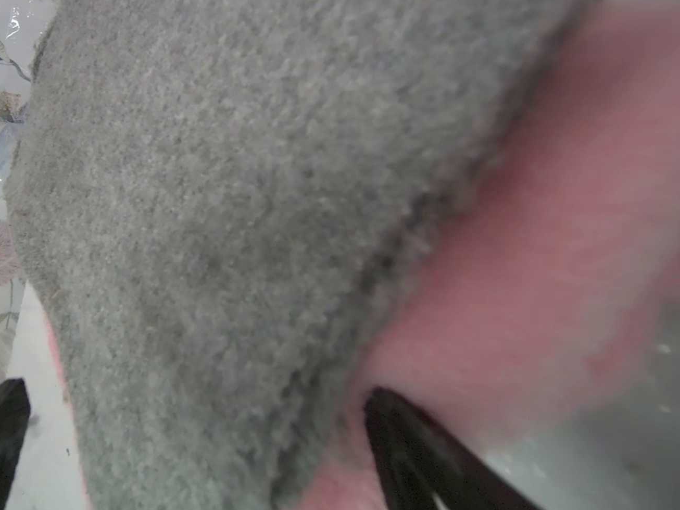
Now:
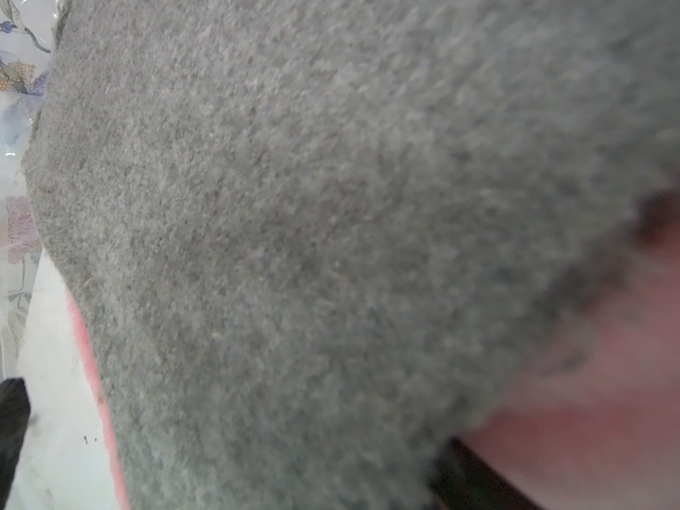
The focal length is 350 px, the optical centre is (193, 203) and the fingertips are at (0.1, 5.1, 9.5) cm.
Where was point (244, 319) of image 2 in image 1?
[170, 313]
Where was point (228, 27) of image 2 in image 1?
[165, 69]
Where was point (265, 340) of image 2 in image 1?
[185, 328]
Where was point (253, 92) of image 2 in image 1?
[179, 125]
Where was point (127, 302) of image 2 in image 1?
[87, 309]
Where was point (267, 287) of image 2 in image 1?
[185, 285]
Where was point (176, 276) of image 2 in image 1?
[122, 282]
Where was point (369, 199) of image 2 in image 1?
[252, 209]
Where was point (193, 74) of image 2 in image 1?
[138, 109]
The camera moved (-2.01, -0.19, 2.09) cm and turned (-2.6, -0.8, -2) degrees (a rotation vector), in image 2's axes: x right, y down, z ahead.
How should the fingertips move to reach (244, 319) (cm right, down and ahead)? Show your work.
Same point in image 1: (170, 313)
Lens distortion: small
Corrected for the turn = (170, 313) rotated by (2.6, 0.8, 2) degrees = (172, 295)
Shift in x = 172 - 244 = -72 px
Pixels from centre = 172 - 193 = -21 px
Depth = (focal length * move right - pixels from centre * move ahead) / shift = (350 * (-2.01) - (-21) * 2.09) / (-72) = (-703.5 - (-43.89)) / (-72) = -659.61 / (-72) = 9.2 cm
Right of the camera: about 1.3 cm
Down from the camera: about 2.8 cm
From the fingertips = (right, down, depth) - fingertips = (1.3, 2.8, 9.2) - (0.1, 5.1, 9.5) = (1.2, -2.3, -0.3) cm
Would the fingertips close on that exact spot? no
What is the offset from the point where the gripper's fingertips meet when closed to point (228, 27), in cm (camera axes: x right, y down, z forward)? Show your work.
Same point in image 1: (165, 69)
Lens distortion: small
Corrected for the turn = (165, 69) rotated by (2.6, 0.8, 2) degrees = (174, 50)
Shift in x = 174 - 228 = -54 px
Pixels from centre = 174 - 193 = -19 px
Depth = (focal length * move right - pixels from centre * move ahead) / shift = (350 * (-2.01) - (-19) * 2.09) / (-54) = (-703.5 - (-39.71)) / (-54) = -663.79 / (-54) = 12.3 cm
Right of the camera: about 1.2 cm
Down from the camera: about -5.8 cm
From the fingertips = (right, down, depth) - fingertips = (1.2, -5.8, 12.3) - (0.1, 5.1, 9.5) = (1.1, -10.9, 2.8) cm
Would the fingertips close on that exact spot? no
